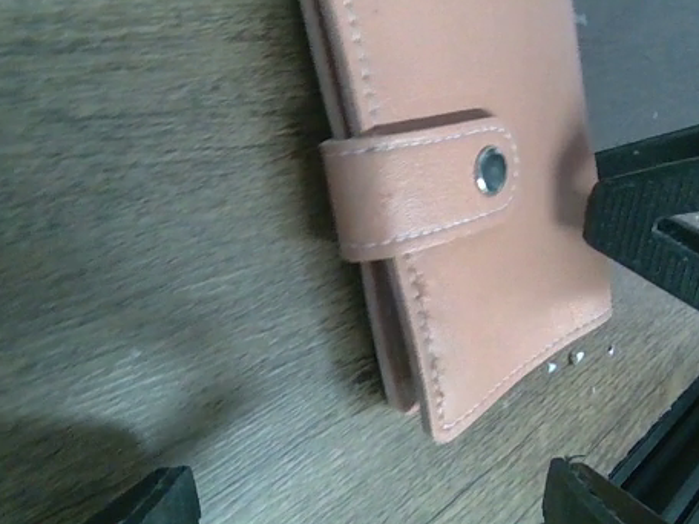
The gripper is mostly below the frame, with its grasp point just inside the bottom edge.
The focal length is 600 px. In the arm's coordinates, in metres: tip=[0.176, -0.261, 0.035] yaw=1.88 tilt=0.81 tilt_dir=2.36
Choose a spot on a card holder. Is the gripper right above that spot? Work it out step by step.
Card holder: at (439, 9)
Spot straight below the gripper: (269, 452)
Error right in the image ≈ 0.028 m
Error up in the image ≈ 0.084 m
Image right, in the arm's axes = (cos(yaw), sin(yaw)) = (cos(1.88), sin(1.88)) = (-0.304, 0.953)
Image up, in the arm's axes = (-sin(yaw), cos(yaw)) = (-0.953, -0.304)
Move = error right * image right + error up * image up = 0.028 * (-0.304, 0.953) + 0.084 * (-0.953, -0.304) = (-0.089, 0.001) m
New position = tip + move = (0.176, -0.261) + (-0.089, 0.001) = (0.087, -0.260) m
Distance to move = sqrt((-0.089)^2 + 0.001^2) = 0.089 m
Lined up (within 0.02 m)? 0.089 >= 0.02, so no
